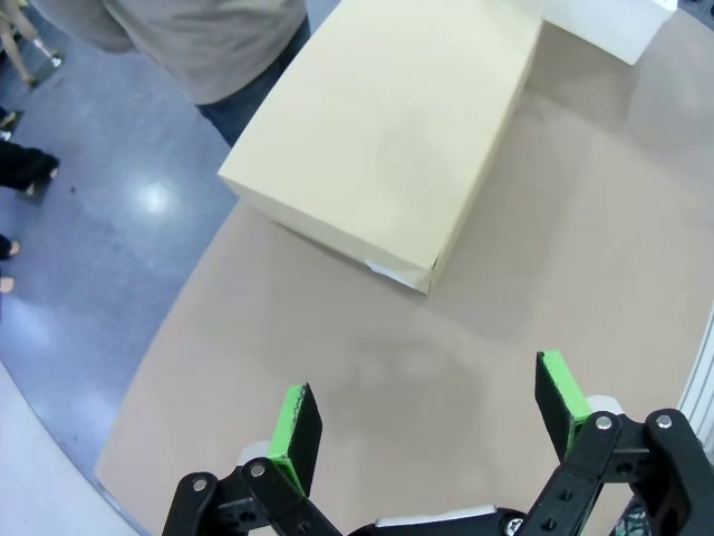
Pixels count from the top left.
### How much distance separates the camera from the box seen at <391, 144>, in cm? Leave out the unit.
34.4

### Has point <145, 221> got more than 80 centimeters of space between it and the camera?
Yes

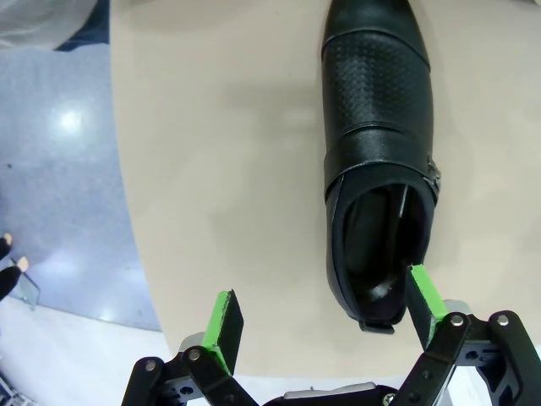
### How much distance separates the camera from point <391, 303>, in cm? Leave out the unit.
21.5

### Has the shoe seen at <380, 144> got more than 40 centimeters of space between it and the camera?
No

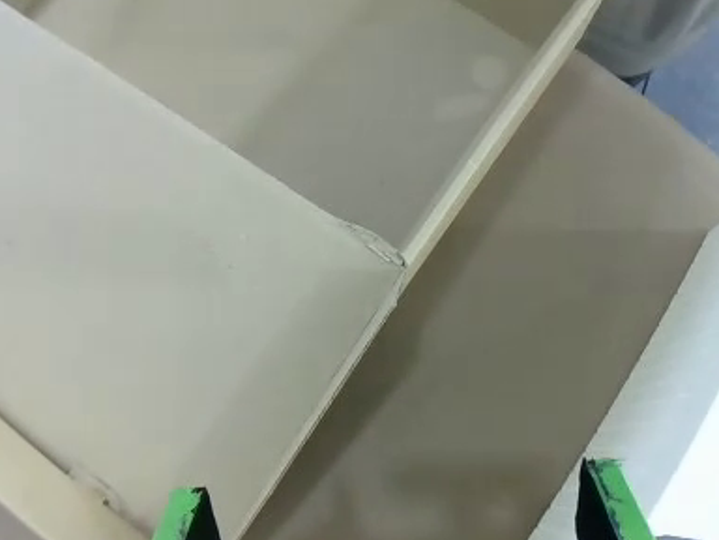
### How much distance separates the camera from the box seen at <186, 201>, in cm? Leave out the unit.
27.0

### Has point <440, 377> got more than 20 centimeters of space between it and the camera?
Yes

